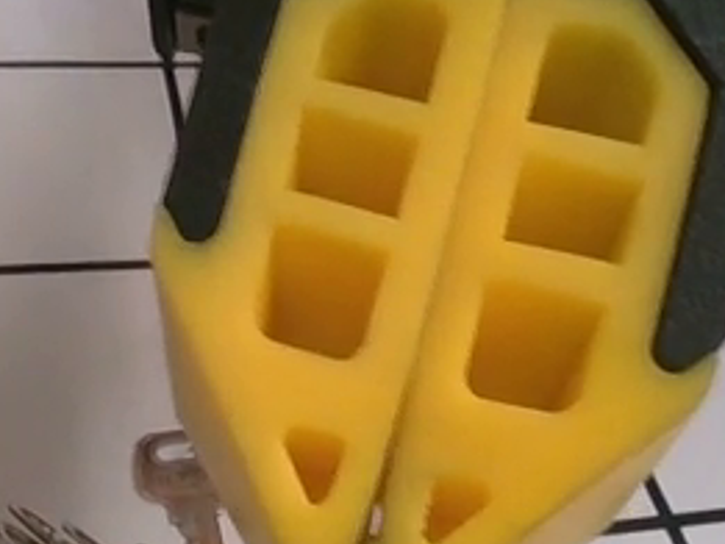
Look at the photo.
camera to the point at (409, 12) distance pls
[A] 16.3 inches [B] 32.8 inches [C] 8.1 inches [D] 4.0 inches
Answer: [D]
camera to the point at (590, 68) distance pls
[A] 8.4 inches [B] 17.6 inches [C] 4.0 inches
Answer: [C]
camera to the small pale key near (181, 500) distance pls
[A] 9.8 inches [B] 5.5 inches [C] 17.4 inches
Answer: [A]
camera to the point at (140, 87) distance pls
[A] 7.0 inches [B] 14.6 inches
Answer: [B]
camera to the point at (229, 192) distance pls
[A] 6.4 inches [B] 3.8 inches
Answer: [B]
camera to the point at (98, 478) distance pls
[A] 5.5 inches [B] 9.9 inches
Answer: [B]
